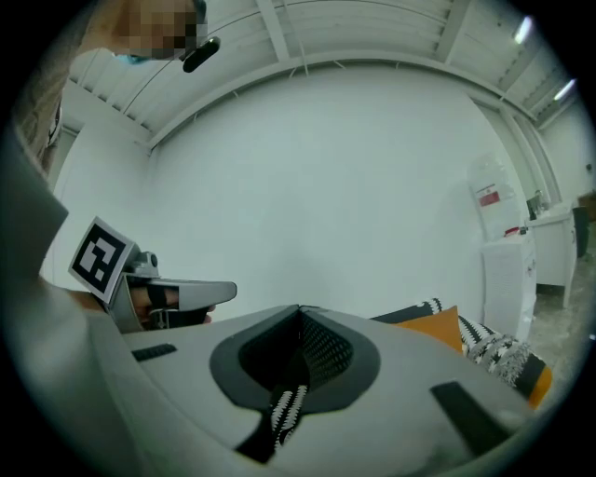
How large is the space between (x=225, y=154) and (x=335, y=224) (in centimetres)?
102.2

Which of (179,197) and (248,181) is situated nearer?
(248,181)

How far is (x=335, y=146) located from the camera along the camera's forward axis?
2.589 feet

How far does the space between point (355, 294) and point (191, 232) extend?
1219 millimetres

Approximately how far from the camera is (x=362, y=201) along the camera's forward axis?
2.372ft

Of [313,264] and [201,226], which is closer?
[313,264]

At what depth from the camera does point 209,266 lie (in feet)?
2.87

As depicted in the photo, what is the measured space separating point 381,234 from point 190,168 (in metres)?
1.64

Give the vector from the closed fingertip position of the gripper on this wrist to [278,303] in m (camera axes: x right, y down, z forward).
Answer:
(-0.108, 0.319, 0.645)

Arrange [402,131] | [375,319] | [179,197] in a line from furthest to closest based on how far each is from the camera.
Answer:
1. [179,197]
2. [402,131]
3. [375,319]

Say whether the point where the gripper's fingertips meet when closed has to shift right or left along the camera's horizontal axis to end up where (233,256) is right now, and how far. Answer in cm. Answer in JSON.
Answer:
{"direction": "left", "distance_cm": 41.2}

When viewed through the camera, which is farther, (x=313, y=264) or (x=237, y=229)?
(x=237, y=229)

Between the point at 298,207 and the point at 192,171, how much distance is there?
3.576ft

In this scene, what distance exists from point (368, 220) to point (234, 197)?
33.59 inches

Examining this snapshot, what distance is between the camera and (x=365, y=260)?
68.7cm

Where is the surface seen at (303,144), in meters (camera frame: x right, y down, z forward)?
(0.026, -0.618, 0.835)

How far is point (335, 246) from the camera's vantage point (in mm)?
727

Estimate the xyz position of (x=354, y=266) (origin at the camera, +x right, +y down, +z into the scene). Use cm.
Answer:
(28.6, 15.1, 69.5)

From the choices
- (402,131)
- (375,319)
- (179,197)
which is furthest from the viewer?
(179,197)

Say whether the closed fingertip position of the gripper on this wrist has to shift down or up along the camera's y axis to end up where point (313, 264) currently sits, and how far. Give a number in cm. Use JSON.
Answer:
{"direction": "down", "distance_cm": 8.8}

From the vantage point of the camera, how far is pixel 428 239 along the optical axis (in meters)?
0.62

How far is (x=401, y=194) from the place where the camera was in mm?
680

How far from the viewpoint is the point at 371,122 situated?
758mm

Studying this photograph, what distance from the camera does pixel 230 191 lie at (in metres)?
0.90

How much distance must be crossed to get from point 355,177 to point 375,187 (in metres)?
0.13

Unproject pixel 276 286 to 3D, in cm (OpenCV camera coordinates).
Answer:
(-13.1, 27.5, 76.5)

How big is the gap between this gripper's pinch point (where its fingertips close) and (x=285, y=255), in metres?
0.67
